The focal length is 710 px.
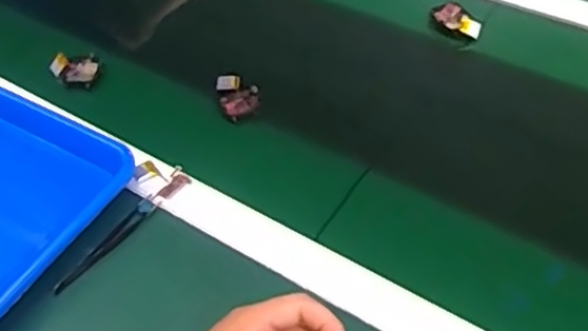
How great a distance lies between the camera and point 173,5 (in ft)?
4.261

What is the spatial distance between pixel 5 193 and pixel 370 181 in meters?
0.321

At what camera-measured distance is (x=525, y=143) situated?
4.055 ft

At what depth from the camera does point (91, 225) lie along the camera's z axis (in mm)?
577

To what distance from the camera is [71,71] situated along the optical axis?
28.19 inches

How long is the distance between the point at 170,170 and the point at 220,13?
74.1cm

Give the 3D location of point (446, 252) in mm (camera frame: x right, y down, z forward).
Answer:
(122, 70, 596)

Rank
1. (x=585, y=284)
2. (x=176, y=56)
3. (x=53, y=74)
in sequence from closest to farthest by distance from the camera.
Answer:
1. (x=585, y=284)
2. (x=53, y=74)
3. (x=176, y=56)

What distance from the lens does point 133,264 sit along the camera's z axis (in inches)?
22.57

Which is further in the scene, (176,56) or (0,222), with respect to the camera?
(176,56)

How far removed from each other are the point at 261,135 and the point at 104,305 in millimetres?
217

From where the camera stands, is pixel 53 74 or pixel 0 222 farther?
pixel 53 74

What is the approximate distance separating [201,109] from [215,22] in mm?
667

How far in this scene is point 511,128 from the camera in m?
1.247

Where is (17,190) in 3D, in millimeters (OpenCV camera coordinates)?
(-243, 22, 610)

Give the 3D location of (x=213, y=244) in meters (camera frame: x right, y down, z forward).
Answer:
(-0.066, 0.064, 0.579)

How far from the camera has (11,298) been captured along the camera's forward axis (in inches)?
20.40

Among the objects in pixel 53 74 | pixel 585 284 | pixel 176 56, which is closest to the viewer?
pixel 585 284

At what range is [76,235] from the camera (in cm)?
56.0

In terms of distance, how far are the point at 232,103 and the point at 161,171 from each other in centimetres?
10.2

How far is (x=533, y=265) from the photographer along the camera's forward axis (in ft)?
1.909

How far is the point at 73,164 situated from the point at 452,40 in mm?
420
